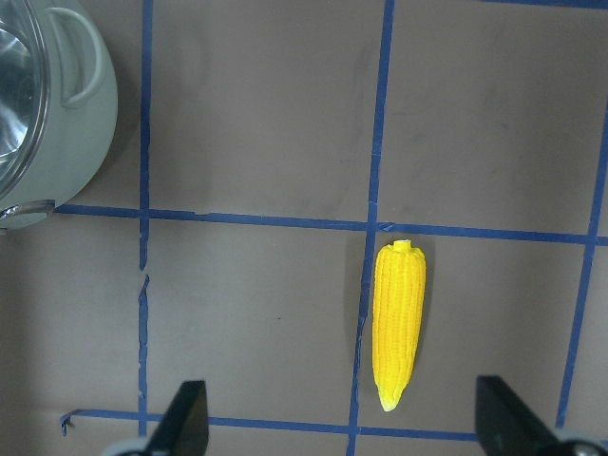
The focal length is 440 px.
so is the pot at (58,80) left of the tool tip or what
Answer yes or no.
Yes.
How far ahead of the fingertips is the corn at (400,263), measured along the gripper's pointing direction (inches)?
Still 10.8 in.
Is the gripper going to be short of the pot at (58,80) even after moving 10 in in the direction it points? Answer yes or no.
No.
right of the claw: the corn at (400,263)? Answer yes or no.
Yes.
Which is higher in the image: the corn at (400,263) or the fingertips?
In the image, the corn at (400,263) appears higher than the fingertips.
